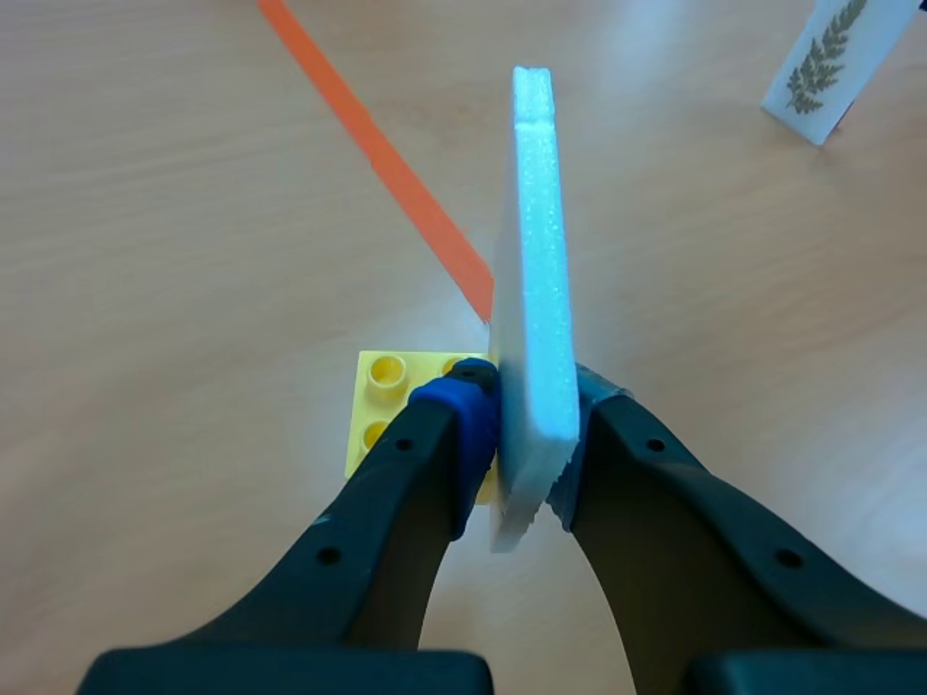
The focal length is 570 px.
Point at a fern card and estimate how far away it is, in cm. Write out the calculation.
Pixel: (848, 36)
Opposite edges: (804, 28), (871, 75)
Apparent size = √((871 - 804)² + (75 - 28)²) = 82 px
Actual size ≈ 5.3 cm
Distance = focal length × actual size / apparent size = 570 × 5.3 / 82 = 36.8 cm
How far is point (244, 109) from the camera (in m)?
0.345
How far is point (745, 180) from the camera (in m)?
0.353
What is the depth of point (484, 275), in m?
0.283
